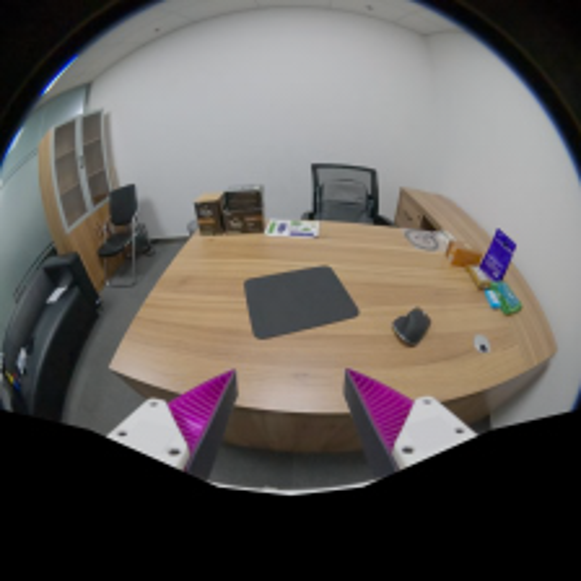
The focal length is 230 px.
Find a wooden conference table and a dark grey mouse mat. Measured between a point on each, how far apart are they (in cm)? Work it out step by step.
Wooden conference table: at (208, 325), depth: about 50.8 cm
Dark grey mouse mat: at (302, 299), depth: about 57.1 cm
Gap across the image: about 23.0 cm
Depth gap = 57.1 - 50.8 = 6.3 cm
Distance = sqrt(gap across the image^2 + depth gap^2) = sqrt(23.0^2 + 6.3^2) = 23.8 cm
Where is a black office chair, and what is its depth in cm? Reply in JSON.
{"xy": [343, 193], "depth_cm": 118.7}
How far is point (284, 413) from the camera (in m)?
0.37
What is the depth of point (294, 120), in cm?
147.3
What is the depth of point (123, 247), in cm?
159.4
